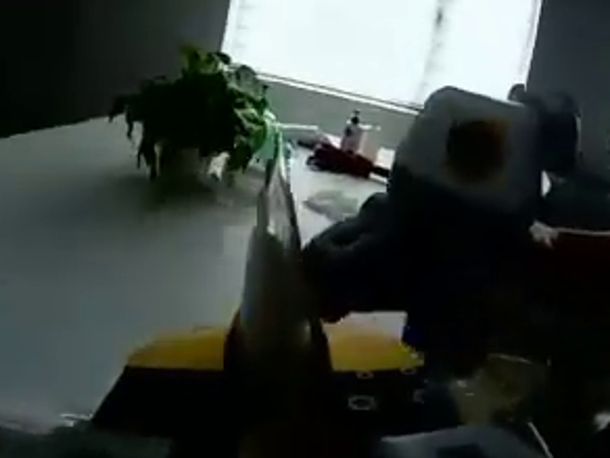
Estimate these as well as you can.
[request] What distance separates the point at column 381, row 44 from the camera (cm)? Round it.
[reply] 231 cm.
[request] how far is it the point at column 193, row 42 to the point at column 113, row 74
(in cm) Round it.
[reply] 66 cm.
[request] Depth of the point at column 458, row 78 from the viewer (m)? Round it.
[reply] 2.27 m.
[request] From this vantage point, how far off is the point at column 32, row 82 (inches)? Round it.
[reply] 112 in.
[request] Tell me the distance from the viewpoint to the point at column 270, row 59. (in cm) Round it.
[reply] 250 cm.
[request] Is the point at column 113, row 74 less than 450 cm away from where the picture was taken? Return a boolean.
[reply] True
